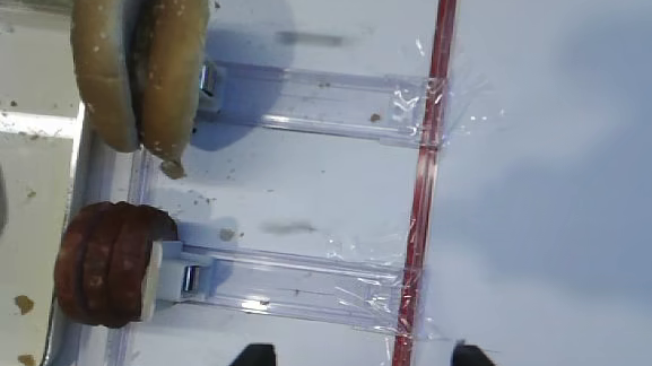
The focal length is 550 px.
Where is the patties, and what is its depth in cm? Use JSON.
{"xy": [107, 264], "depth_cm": 26.7}
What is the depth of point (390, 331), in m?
0.315
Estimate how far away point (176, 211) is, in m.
0.326
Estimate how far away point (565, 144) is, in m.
0.310
